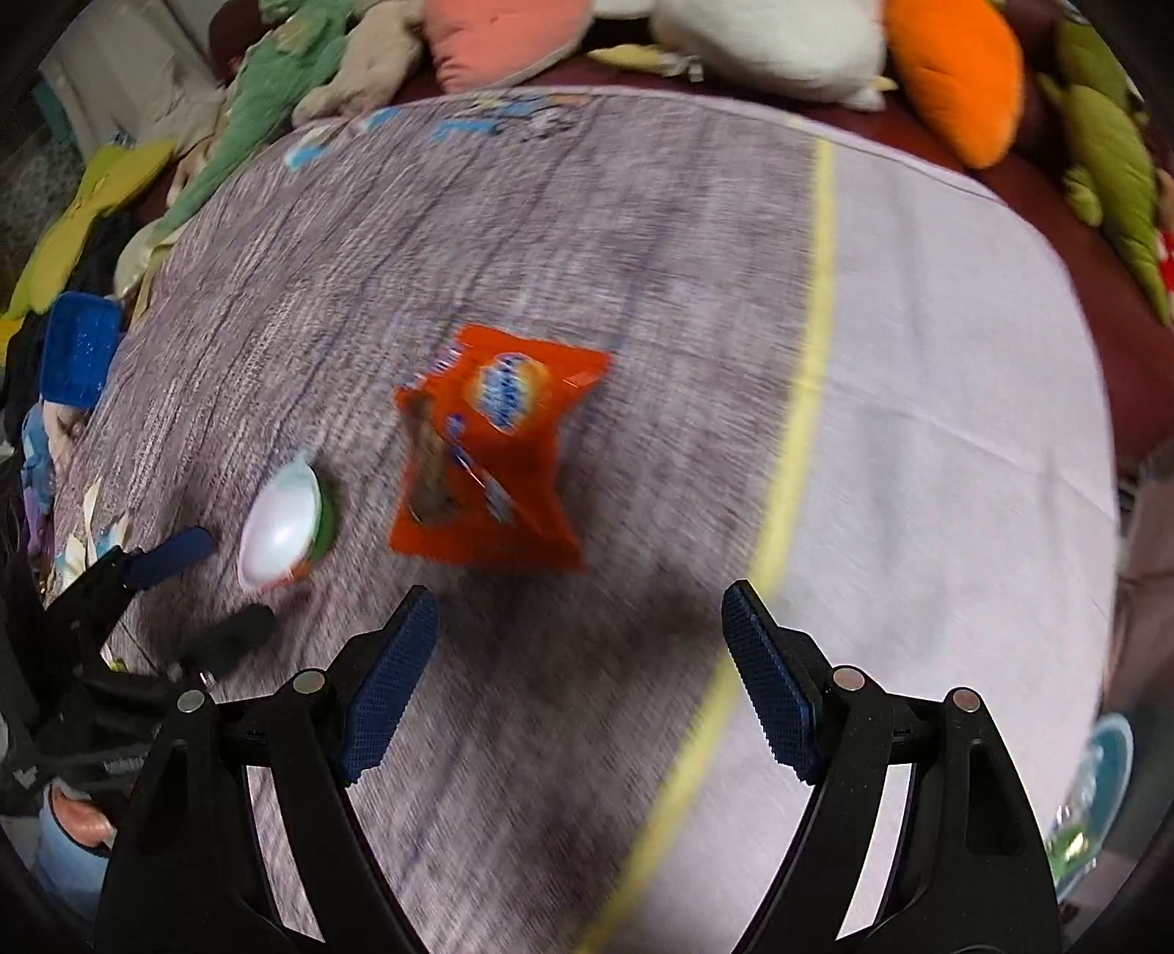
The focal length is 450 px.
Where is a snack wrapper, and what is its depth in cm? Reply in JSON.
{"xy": [497, 447], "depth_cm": 14.7}
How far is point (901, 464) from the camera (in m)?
0.158
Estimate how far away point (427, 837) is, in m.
0.136
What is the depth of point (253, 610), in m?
0.132
